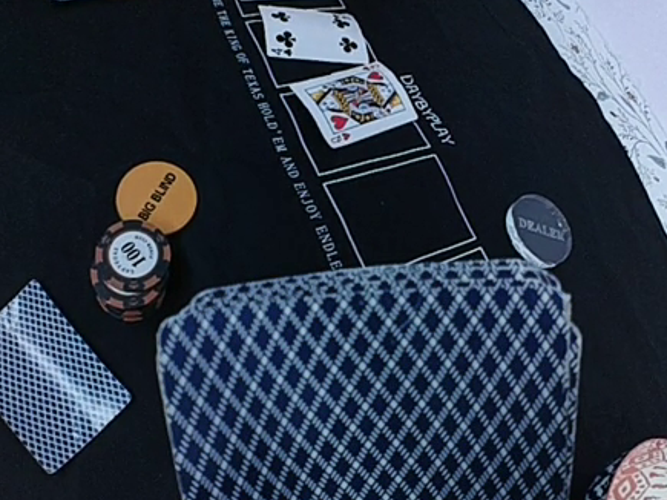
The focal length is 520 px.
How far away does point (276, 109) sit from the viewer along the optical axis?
0.352m

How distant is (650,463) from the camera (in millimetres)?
295

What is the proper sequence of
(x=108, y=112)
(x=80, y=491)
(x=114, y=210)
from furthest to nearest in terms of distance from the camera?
(x=108, y=112) > (x=114, y=210) > (x=80, y=491)

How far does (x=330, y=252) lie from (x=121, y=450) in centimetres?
16.8

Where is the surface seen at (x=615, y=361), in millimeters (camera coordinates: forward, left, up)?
(363, -221, -88)

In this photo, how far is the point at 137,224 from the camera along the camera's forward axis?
0.262m

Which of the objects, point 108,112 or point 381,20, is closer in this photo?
point 108,112

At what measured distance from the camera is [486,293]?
6.1 centimetres

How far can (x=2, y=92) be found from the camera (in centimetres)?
28.7

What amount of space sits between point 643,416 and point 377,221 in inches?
10.43

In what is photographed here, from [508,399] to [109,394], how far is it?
23.4 centimetres

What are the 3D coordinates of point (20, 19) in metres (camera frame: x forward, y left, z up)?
(0.312, 0.233, 0.167)

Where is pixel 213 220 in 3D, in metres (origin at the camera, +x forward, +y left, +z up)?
(0.305, 0.071, 0.018)

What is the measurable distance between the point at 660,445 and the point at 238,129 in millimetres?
353

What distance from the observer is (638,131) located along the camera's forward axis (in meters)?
0.514

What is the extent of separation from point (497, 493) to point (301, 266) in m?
0.253

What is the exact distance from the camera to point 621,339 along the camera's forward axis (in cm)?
37.3

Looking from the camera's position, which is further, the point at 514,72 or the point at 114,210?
the point at 514,72

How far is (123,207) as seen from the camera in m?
0.286

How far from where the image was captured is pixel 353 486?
0.062 metres

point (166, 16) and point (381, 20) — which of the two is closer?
point (166, 16)

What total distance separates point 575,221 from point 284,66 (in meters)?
0.268

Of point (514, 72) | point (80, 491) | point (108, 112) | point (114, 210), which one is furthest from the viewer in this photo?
point (514, 72)
